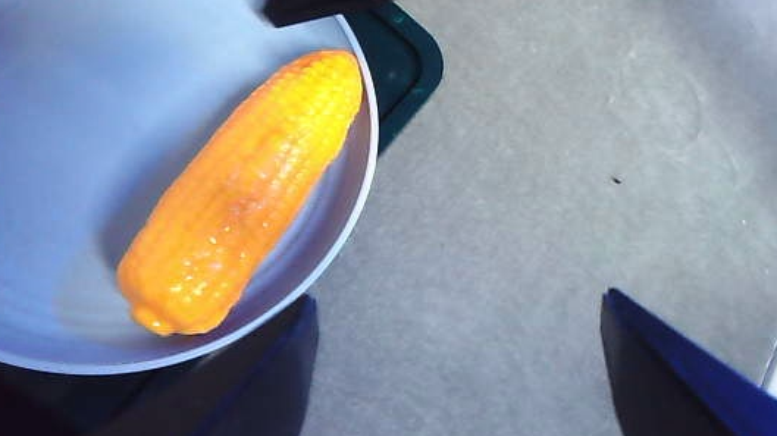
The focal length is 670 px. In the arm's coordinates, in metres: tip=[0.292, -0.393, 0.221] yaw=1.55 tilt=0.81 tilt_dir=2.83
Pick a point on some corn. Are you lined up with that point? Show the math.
Corn: at (226, 209)
Spot straight below the gripper: (338, 388)
Offset right in the picture ≈ -0.053 m
Offset up in the picture ≈ 0.060 m
Picture right, in the arm's axes = (cos(yaw), sin(yaw)) = (cos(1.55), sin(1.55)) = (0.021, 1.000)
Picture up, in the arm's axes = (-sin(yaw), cos(yaw)) = (-1.000, 0.021)
Move = offset right × picture right + offset up × picture up = -0.053 × (0.021, 1.000) + 0.060 × (-1.000, 0.021) = (-0.061, -0.052) m
Target = tip + move = (0.292, -0.393) + (-0.061, -0.052) = (0.231, -0.445) m
Distance to move = √((-0.061)² + (-0.052)²) = 0.080 m
Lined up (within 0.02 m)? 0.080 ≥ 0.02, so no
